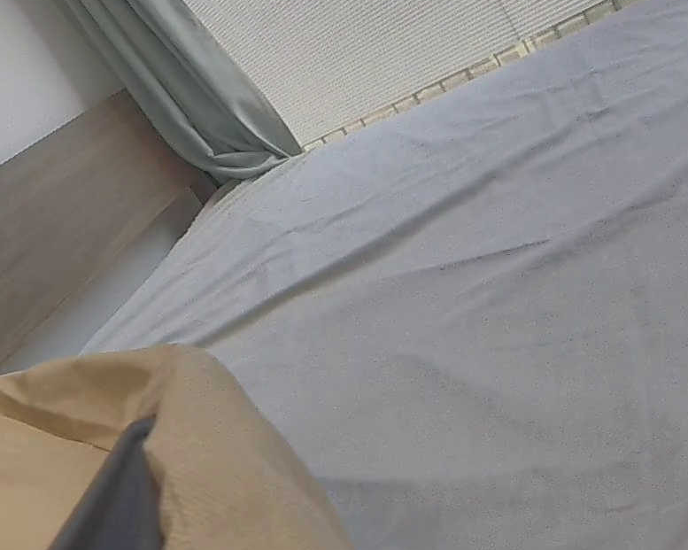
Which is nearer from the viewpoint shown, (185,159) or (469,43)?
(469,43)

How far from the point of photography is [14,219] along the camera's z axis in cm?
92.4

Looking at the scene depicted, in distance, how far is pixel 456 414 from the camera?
1.402 ft

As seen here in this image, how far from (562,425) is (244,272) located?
64.5cm

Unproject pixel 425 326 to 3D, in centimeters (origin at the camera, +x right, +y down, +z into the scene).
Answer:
(9.1, 5.7, 53.6)

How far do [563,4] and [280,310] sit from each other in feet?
3.31

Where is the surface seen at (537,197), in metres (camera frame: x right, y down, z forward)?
(0.251, -0.090, 0.602)

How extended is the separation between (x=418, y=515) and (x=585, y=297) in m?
0.24

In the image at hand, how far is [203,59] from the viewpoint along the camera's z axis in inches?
47.15

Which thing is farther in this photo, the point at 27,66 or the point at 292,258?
the point at 27,66

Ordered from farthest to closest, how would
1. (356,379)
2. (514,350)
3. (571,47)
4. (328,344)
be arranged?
(571,47)
(328,344)
(356,379)
(514,350)

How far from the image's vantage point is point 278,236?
0.94 meters

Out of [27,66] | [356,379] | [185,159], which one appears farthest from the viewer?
[185,159]

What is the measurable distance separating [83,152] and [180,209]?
40.4cm

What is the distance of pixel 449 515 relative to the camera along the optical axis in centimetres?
35.5

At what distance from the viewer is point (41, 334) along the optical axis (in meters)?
0.98

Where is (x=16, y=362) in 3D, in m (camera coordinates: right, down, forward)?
(-0.727, 0.239, 0.884)

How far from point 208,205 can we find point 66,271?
20.13 inches

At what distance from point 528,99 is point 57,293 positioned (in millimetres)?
1122

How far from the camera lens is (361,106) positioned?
4.371 ft

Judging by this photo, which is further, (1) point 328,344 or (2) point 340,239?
(2) point 340,239

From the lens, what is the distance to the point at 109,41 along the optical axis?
114.6 cm

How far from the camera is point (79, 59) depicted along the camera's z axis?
1.20m
